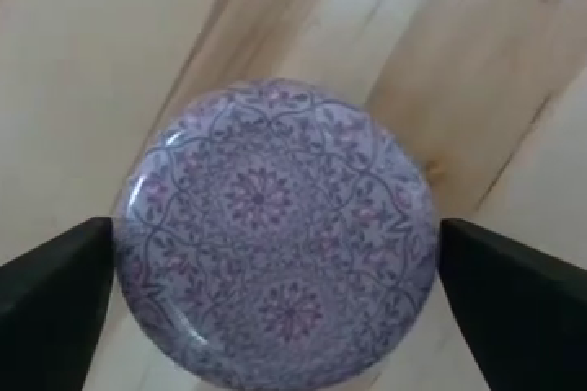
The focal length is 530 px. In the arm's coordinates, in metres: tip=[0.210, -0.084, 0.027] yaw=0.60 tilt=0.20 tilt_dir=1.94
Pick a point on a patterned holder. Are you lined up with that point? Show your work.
Patterned holder: at (276, 225)
Spot straight below the gripper: (279, 241)
Offset right in the picture: about -0.003 m
Offset up in the picture: about 0.008 m
Picture right, in the arm's axes = (cos(yaw), sin(yaw)) = (cos(0.60), sin(0.60)) = (0.825, 0.565)
Picture up, in the arm's axes = (-sin(yaw), cos(yaw)) = (-0.565, 0.825)
Move = offset right * picture right + offset up * picture up = -0.003 * (0.825, 0.565) + 0.008 * (-0.565, 0.825) = (-0.007, 0.005) m
New position = tip + move = (0.210, -0.084) + (-0.007, 0.005) = (0.203, -0.079) m
Length of the move = sqrt((-0.007)^2 + 0.005^2) = 0.009 m
Lined up (within 0.02 m)? 0.009 < 0.02, so yes
